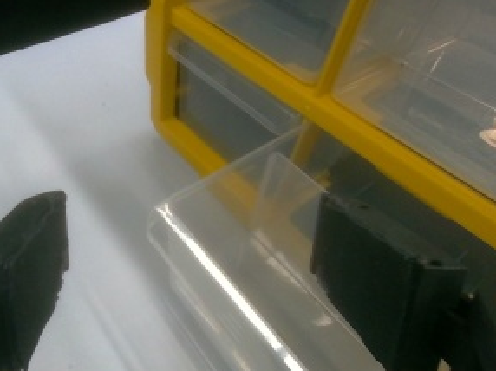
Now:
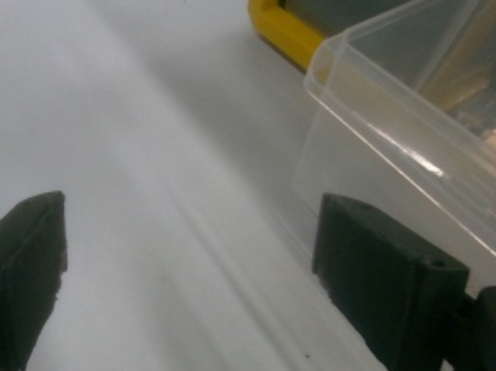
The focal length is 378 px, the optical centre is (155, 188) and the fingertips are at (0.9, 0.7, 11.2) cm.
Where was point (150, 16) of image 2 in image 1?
[72, 119]
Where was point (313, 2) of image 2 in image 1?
[202, 112]
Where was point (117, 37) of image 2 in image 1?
[42, 139]
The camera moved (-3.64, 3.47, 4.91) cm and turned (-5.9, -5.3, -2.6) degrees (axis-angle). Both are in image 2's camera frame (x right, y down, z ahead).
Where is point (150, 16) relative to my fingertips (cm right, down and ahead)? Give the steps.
Same point in image 1: (72, 119)
Lens distortion: small
Without the rotation = (72, 119) rotated by (5.9, 5.3, 2.6) degrees = (111, 76)
Shift in y = 76 − 16 = 60 px
Pixels from centre = 76 − 188 = -112 px
Depth = (focal length × move down − pixels from centre × move ahead) / shift = (378 × 3.47 − (-112) × 4.91) / 60 = (1311.66 − (-549.92)) / 60 = 1861.58 / 60 = 31.0 cm
Right of the camera = (x − centre x) × depth / focal length = (150 − 155) × 31.0 / 378 = -0.4 cm
Down from the camera = (y − centre y) × depth / focal length = (16 − 188) × 31.0 / 378 = -14.1 cm
From the fingertips = (right, down, depth) − fingertips = (-0.4, -14.1, 31.0) − (0.9, 0.7, 11.2) = (-1.3, -14.8, 19.8) cm
Would closing now pinch that exact spot? no
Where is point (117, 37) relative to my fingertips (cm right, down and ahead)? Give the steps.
Same point in image 1: (42, 139)
Lens distortion: small
Without the rotation = (42, 139) rotated by (5.9, 5.3, 2.6) degrees = (81, 96)
Shift in y = 96 − 37 = 59 px
Pixels from centre = 96 − 188 = -92 px
Depth = (focal length × move down − pixels from centre × move ahead) / shift = (378 × 3.47 − (-92) × 4.91) / 59 = (1311.66 − (-451.72)) / 59 = 1763.38 / 59 = 29.9 cm
Right of the camera = (x − centre x) × depth / focal length = (117 − 155) × 29.9 / 378 = -3.0 cm
Down from the camera = (y − centre y) × depth / focal length = (37 − 188) × 29.9 / 378 = -11.9 cm
From the fingertips = (right, down, depth) − fingertips = (-3.0, -11.9, 29.9) − (0.9, 0.7, 11.2) = (-3.9, -12.6, 18.7) cm
Would closing now pinch that exact spot? no
